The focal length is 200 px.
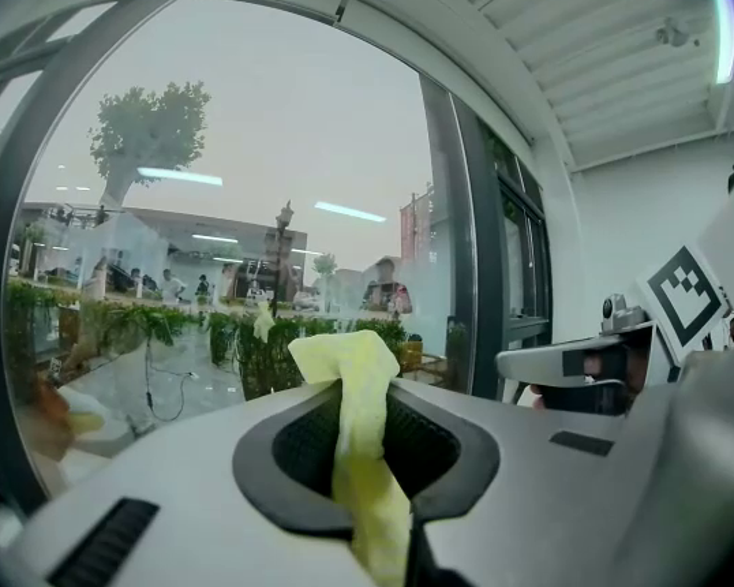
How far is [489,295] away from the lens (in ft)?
2.60

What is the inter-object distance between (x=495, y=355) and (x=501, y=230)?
518mm

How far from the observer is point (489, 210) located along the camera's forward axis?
79.6cm

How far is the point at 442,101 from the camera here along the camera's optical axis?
3.126ft

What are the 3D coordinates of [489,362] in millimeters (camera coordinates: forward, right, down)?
(770, 504, 287)

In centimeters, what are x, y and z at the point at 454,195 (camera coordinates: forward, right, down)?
(94.6, 45.4, -49.2)

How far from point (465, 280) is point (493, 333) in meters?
0.26

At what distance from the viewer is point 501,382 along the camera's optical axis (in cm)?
74.7

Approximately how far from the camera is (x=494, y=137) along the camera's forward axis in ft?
2.90

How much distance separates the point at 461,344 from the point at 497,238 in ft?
1.58

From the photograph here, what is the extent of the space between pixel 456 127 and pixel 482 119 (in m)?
0.15

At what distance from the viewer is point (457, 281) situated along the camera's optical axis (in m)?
0.93

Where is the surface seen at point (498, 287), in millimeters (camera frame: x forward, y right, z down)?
(761, 533, -20)

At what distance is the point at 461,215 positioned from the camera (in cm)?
91.4

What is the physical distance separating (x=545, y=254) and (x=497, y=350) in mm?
1062

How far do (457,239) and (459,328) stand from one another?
1.379 ft

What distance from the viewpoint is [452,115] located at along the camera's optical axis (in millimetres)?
909

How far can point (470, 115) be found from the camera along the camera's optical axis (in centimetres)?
83.3
